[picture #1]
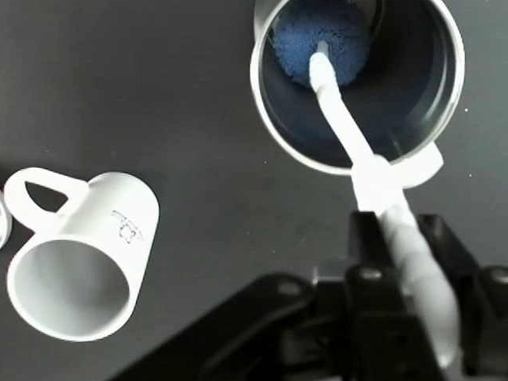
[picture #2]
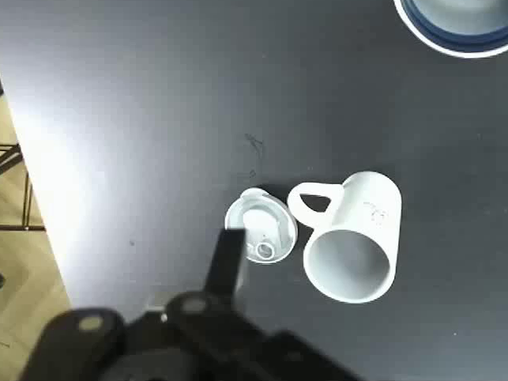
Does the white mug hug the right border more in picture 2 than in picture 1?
yes
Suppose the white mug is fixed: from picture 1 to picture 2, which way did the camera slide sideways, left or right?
left
